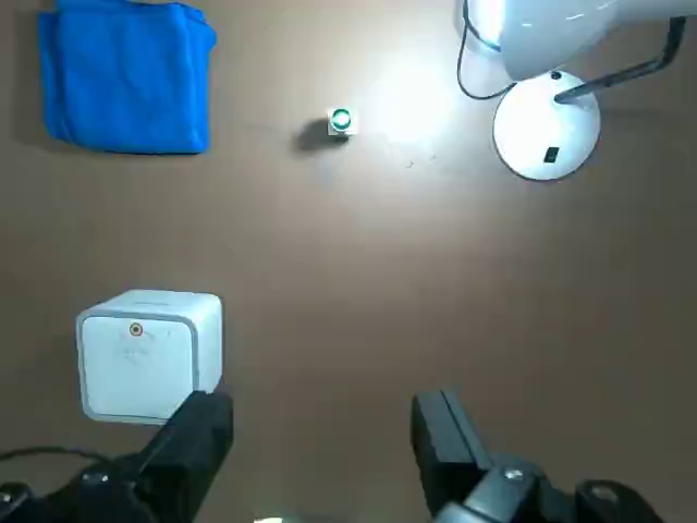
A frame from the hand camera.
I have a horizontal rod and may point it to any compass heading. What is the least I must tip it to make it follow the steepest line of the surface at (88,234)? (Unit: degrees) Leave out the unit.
0
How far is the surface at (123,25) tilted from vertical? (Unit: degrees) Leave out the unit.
83
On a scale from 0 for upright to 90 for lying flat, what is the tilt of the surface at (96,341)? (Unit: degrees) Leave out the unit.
88
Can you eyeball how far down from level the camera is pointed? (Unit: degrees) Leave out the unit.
78
